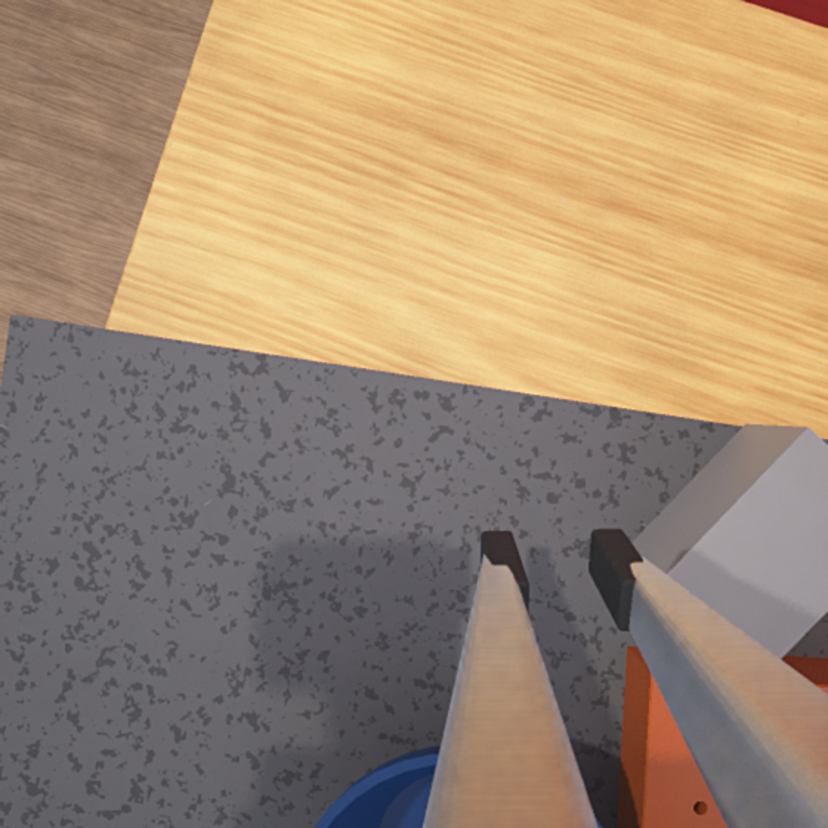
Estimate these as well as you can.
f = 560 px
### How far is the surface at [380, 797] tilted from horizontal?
Around 40 degrees.

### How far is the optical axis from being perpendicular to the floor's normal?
Around 89 degrees.

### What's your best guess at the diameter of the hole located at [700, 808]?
Around 0.4 centimetres.

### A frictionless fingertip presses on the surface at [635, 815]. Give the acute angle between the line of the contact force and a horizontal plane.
Around 0 degrees.

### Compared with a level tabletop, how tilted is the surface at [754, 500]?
Around 0 degrees.

